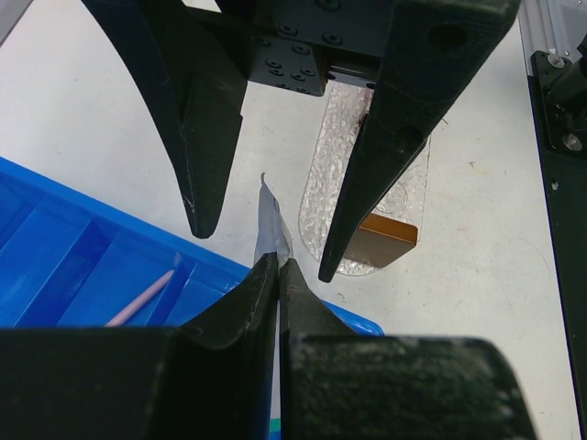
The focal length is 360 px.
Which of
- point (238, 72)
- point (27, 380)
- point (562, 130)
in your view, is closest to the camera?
point (27, 380)

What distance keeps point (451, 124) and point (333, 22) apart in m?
0.45

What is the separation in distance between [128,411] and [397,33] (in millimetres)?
82

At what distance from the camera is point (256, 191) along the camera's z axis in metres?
0.40

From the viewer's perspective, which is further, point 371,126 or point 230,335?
point 371,126

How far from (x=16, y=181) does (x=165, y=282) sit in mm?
144

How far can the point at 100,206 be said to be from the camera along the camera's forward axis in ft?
0.91

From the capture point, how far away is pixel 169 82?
0.12 metres

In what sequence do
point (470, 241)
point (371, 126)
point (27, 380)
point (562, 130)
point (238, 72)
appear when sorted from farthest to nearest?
point (562, 130)
point (470, 241)
point (238, 72)
point (371, 126)
point (27, 380)

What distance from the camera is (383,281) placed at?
0.39 m

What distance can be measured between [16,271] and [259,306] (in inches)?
13.11

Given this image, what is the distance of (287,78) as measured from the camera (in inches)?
6.11

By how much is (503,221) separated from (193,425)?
1.624 feet

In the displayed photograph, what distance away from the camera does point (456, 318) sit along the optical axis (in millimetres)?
388

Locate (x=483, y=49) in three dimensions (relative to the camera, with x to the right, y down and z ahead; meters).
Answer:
(0.039, -0.036, 0.073)

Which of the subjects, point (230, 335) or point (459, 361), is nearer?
point (459, 361)

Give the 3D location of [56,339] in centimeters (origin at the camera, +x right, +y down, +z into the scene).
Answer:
(-2.2, 1.1, 3.3)

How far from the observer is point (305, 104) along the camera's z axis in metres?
0.46

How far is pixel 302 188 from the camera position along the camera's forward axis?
1.358ft

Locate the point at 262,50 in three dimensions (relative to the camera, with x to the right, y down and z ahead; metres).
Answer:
(-0.011, -0.066, 0.136)

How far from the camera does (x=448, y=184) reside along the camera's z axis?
1.495 ft

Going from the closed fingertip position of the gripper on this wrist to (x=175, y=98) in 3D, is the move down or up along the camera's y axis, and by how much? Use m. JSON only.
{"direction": "up", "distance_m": 0.059}

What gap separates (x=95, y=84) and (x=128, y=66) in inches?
14.38

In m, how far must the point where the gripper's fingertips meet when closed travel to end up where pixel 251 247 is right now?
0.23

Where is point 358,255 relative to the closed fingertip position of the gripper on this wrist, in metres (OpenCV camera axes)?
(0.073, 0.015, 0.222)

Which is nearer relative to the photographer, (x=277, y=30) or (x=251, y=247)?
(x=277, y=30)

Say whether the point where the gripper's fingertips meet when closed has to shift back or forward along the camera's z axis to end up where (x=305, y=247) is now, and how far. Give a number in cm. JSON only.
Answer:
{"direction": "forward", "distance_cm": 23.7}
